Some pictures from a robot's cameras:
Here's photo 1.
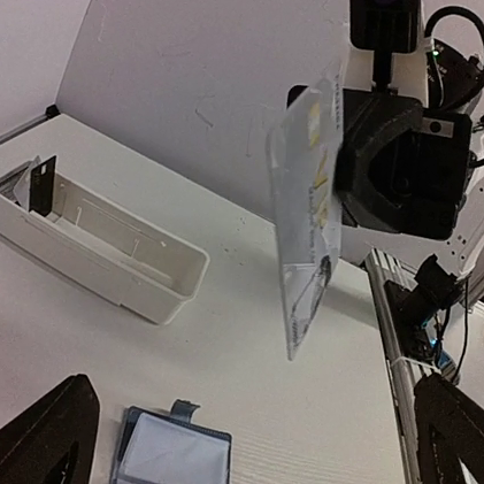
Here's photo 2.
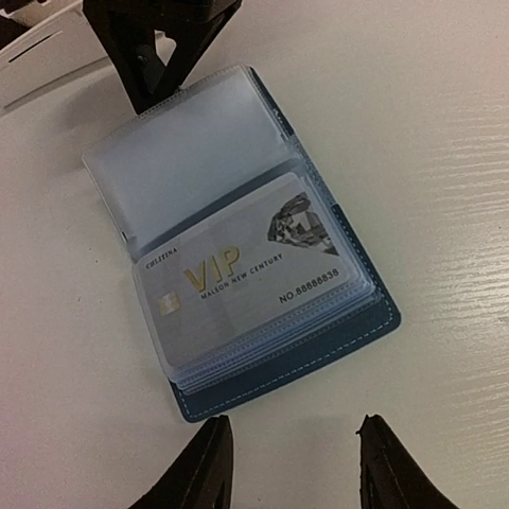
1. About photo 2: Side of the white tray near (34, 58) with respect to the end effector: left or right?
Left
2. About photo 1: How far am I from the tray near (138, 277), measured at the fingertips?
Around 32.2 centimetres
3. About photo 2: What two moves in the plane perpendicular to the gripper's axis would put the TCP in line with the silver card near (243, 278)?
2.1 centimetres left, 1.4 centimetres up
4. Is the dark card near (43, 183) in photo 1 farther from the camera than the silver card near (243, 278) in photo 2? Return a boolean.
True
